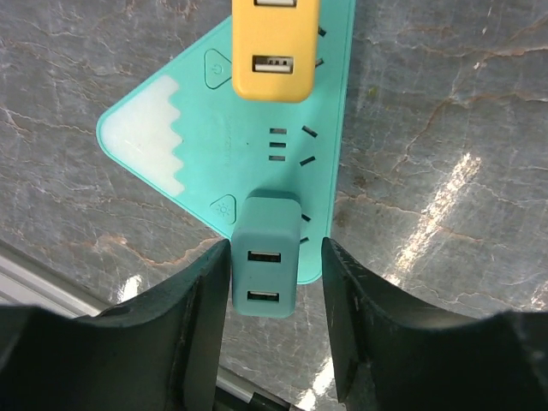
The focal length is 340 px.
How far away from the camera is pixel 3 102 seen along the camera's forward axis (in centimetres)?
23.1

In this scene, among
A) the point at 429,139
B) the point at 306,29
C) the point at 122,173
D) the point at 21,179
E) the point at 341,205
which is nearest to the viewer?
the point at 306,29

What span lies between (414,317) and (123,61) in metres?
0.21

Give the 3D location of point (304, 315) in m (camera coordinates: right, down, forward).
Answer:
(0.017, 0.074, 0.227)

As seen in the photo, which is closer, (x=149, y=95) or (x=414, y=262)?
(x=149, y=95)

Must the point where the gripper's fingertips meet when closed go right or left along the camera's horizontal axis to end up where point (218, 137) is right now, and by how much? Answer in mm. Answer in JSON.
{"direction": "left", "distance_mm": 26}

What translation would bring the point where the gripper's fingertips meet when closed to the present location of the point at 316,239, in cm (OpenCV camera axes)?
(2.1, -0.2, 2.2)

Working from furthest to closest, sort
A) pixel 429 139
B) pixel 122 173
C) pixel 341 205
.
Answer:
1. pixel 122 173
2. pixel 341 205
3. pixel 429 139

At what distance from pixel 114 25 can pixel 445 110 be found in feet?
0.62

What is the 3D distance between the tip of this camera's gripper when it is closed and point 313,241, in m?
0.03

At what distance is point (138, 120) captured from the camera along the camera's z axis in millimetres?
154

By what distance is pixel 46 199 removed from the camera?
253 millimetres

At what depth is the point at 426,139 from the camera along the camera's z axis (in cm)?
17.0

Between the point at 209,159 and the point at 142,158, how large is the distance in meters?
0.03

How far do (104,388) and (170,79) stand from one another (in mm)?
130

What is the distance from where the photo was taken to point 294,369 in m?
0.25

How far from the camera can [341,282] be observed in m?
0.10

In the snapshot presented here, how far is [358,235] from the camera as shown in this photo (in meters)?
0.20

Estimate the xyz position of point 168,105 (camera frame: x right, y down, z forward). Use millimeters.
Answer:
(-50, -46, 151)

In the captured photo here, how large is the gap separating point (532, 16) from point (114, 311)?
0.628 feet

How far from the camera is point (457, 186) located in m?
0.17

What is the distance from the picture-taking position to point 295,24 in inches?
3.80

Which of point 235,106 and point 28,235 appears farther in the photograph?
point 28,235

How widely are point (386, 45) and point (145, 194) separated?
17.2cm

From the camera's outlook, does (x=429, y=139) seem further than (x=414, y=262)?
No

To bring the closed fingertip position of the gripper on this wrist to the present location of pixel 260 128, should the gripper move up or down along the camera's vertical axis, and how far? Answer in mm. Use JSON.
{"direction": "up", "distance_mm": 54}

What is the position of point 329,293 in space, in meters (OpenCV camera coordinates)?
(0.019, 0.032, 0.125)
